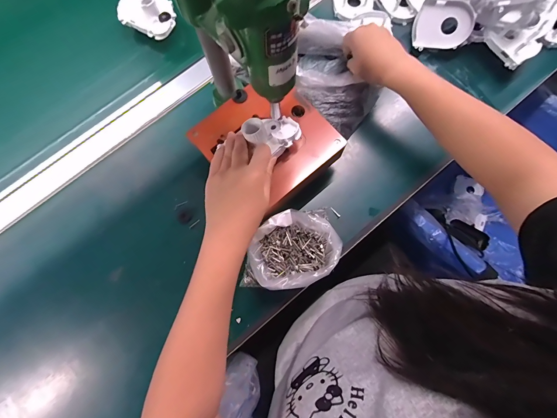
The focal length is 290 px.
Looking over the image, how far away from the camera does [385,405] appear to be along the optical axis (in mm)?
235

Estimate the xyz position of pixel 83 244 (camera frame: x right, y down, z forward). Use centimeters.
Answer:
(-28.7, 5.2, 42.2)

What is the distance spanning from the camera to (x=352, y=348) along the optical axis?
0.313 meters

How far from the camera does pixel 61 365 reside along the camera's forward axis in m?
0.386

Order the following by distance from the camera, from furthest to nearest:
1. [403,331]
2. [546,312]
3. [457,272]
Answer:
[457,272]
[403,331]
[546,312]

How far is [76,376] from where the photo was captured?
0.383 meters

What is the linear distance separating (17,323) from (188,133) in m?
0.354

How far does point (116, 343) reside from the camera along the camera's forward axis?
0.396 meters

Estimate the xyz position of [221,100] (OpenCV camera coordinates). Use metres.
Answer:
(-0.082, -0.157, 0.415)

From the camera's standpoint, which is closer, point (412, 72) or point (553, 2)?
point (412, 72)

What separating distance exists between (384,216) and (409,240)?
231mm

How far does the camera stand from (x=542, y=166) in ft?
1.032

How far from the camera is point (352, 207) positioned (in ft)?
1.389

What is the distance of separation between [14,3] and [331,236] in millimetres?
1132

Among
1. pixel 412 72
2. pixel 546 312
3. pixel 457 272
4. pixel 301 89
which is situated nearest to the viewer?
pixel 546 312

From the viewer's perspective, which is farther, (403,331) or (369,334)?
(369,334)

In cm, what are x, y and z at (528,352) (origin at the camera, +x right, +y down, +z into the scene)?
(16.3, 9.4, 18.6)

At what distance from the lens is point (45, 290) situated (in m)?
0.401

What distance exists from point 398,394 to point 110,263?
1.278 feet

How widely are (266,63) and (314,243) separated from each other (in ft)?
0.748

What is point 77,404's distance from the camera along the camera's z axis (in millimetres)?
374

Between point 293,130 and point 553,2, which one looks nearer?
point 293,130

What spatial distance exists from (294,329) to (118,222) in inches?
13.10
